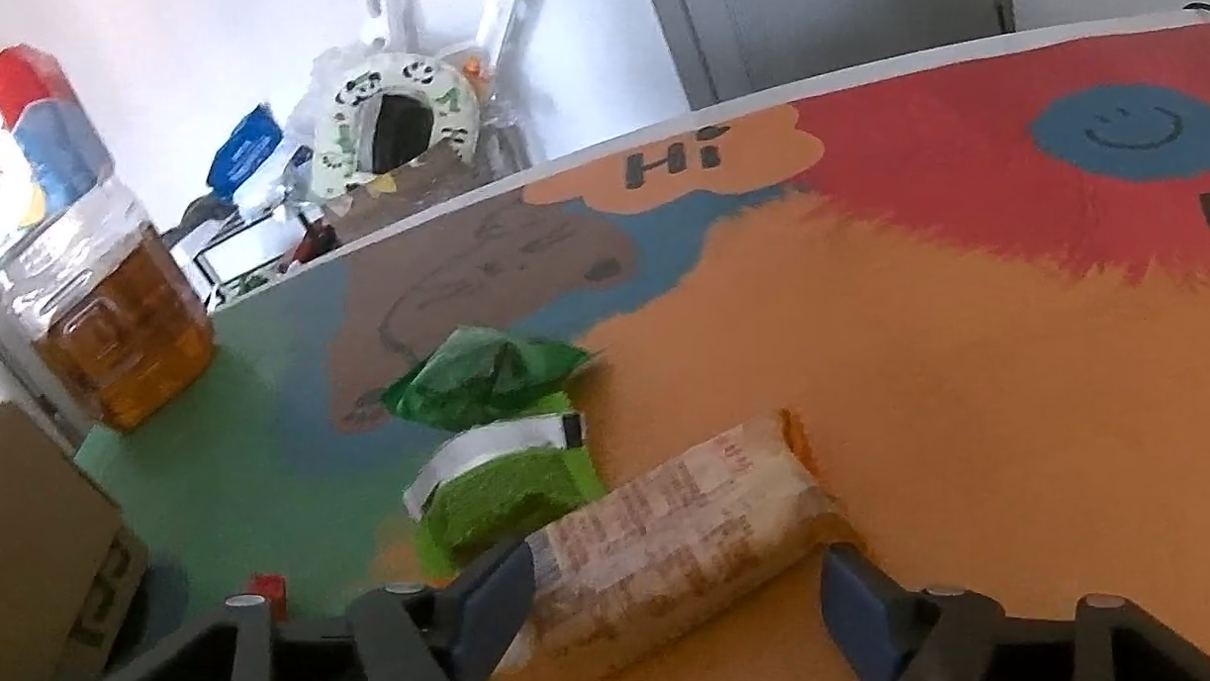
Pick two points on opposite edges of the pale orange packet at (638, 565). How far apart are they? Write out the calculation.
Real span ≈ 3.7 cm
Edge pixels: (601, 499), (678, 637)
Span in pixels = √((678 − 601)² + (637 − 499)²) = 158 px
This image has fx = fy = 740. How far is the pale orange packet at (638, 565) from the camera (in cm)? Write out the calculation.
Distance from the camera = focal length × real span ÷ span in pixels = 740 × 3.7 ÷ 158 = 17.3 cm
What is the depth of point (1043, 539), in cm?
15.4
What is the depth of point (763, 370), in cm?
22.8
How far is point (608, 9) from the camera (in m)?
1.601
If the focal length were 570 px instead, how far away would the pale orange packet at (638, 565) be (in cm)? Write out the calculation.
Distance from the camera = focal length × real span ÷ span in pixels = 570 × 3.7 ÷ 158 = 13.3 cm
